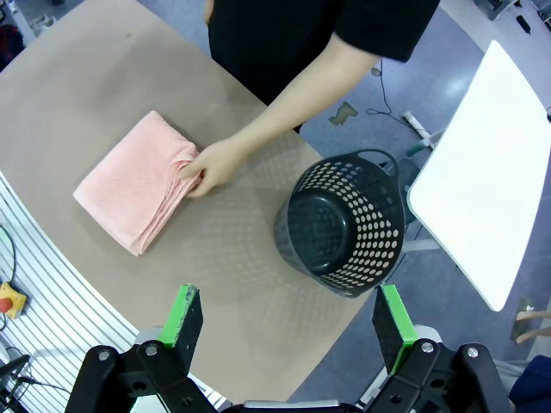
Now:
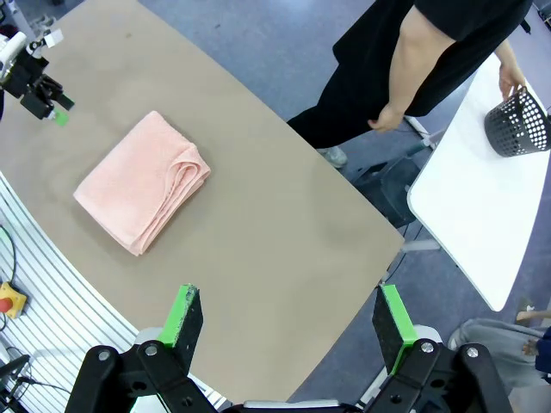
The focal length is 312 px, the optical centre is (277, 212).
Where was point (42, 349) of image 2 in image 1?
[42, 349]
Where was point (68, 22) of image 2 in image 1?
[67, 22]
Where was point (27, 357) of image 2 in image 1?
[27, 357]
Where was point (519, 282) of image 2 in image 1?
[519, 282]
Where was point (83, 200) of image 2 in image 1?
[83, 200]
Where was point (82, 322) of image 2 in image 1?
[81, 322]
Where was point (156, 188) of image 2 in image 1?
[155, 188]
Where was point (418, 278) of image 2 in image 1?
[418, 278]
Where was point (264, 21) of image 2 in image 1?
hidden
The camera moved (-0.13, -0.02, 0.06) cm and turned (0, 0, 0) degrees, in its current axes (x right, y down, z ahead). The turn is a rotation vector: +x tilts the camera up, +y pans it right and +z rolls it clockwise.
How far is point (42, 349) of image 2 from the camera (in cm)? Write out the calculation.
In image 1: (42, 349)
Lens distortion: too large to triangulate
Depth by eye ≈ 65.0 cm
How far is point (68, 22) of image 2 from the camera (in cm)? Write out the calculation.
In image 1: (67, 22)
Lens distortion: too large to triangulate
Depth by eye ≈ 64.9 cm
